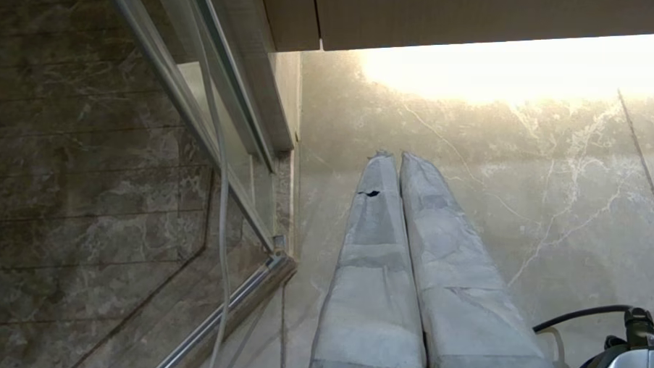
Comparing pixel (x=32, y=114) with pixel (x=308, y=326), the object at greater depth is pixel (x=32, y=114).
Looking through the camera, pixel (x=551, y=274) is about 25 inches away.
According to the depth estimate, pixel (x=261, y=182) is 25 inches from the camera.
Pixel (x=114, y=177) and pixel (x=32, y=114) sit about 7 inches from each other.
